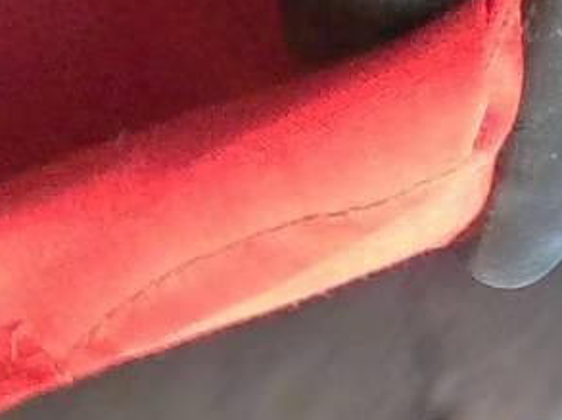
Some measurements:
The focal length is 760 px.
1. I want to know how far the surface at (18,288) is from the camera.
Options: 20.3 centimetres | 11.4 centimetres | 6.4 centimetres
6.4 centimetres
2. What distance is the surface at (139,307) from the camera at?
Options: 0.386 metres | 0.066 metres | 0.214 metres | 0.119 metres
0.066 metres
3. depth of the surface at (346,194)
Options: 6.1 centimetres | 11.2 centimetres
6.1 centimetres
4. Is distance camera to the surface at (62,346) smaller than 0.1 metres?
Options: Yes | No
Yes
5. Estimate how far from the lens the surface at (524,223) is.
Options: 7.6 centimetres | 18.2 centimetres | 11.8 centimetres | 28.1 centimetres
7.6 centimetres
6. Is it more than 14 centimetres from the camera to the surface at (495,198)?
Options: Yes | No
No
